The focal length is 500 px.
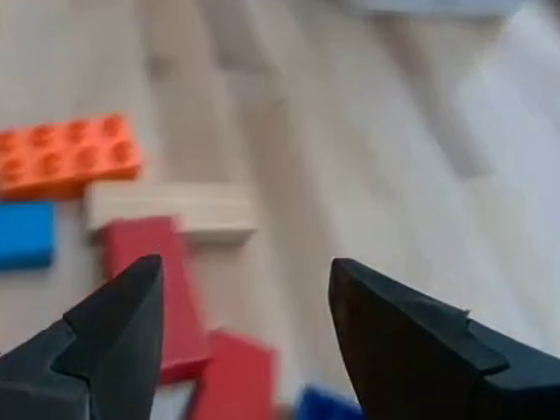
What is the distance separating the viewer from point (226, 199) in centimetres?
23.1

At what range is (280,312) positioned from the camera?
0.228m

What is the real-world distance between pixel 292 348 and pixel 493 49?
0.314 m

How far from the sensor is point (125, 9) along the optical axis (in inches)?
11.77

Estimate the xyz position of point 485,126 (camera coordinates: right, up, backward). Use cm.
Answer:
(13.7, 5.7, -35.6)

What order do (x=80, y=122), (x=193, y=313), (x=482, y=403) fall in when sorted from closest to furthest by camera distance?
(x=482, y=403) < (x=193, y=313) < (x=80, y=122)

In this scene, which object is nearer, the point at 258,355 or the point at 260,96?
the point at 258,355

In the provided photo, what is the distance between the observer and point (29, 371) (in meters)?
0.057

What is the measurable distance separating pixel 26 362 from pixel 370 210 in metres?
0.235

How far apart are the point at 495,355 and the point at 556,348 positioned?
0.779 feet

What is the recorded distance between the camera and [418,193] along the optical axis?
0.299 metres

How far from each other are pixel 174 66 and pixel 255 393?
19.0 centimetres

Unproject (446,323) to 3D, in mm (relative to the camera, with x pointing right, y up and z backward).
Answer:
(24, -16, -77)

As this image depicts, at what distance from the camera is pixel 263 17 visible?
0.341 meters

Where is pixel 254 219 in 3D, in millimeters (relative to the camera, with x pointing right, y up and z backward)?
(-13, -4, -232)

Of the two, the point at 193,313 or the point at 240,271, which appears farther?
the point at 240,271

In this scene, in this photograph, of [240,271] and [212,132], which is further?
[212,132]

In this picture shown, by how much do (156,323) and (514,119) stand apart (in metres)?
0.344

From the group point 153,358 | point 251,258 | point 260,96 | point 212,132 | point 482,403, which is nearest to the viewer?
point 482,403

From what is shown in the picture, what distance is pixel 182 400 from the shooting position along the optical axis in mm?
192

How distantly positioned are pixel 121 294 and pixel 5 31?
0.805ft

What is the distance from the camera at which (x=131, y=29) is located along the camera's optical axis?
11.49 inches

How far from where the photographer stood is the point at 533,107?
15.22 inches
